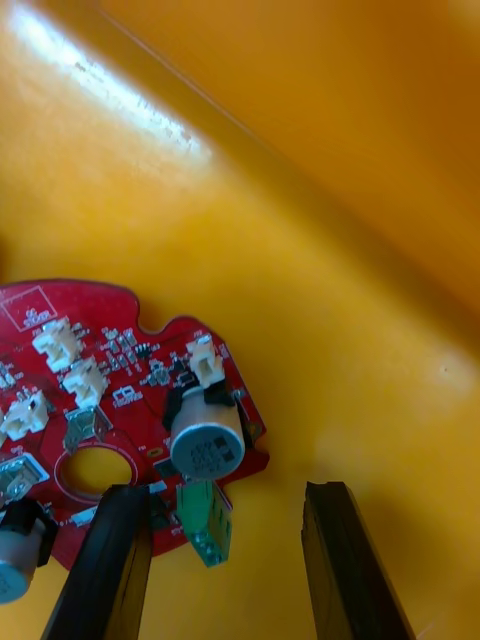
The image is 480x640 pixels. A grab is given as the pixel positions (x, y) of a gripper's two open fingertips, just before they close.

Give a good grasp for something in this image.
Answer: [[153, 527], [260, 490]]

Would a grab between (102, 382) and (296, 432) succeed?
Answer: Yes

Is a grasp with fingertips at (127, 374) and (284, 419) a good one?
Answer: Yes

